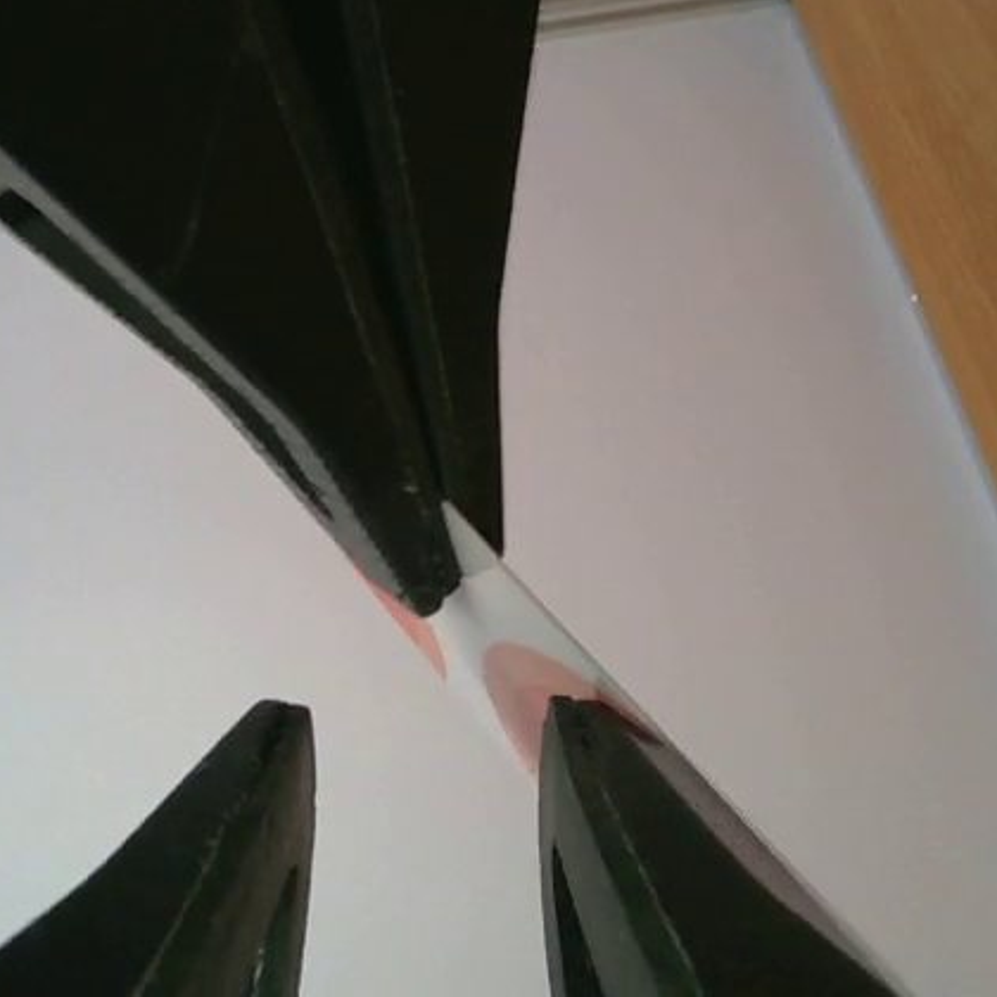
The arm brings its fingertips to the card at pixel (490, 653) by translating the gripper 0.7cm to the right, 0.2cm up and 1.3cm forward.
